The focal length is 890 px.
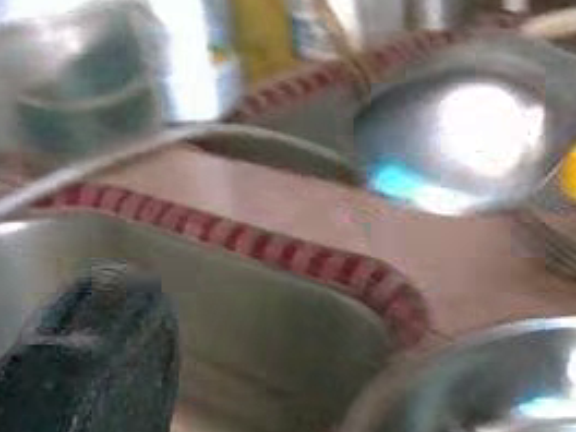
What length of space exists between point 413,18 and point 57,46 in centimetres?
42.7

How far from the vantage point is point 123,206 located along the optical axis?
0.526m

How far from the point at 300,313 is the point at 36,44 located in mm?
235

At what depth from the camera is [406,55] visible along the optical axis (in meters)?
0.814

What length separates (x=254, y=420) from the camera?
49.2 cm

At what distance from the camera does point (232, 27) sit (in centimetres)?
66.6

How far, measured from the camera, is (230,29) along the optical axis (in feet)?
2.185

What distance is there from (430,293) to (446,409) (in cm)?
11.0

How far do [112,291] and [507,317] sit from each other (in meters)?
0.272

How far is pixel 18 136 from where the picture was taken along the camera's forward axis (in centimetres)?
55.2

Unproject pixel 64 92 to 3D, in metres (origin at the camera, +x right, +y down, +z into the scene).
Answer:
(-0.134, -0.074, 0.540)

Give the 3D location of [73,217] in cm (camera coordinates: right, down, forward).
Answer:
(-13.0, 0.1, 54.2)

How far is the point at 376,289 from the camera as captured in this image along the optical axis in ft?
1.293

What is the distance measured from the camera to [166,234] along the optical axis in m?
0.496

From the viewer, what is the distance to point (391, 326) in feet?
1.225

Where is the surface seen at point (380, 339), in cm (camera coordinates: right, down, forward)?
(4.0, 5.4, 38.0)
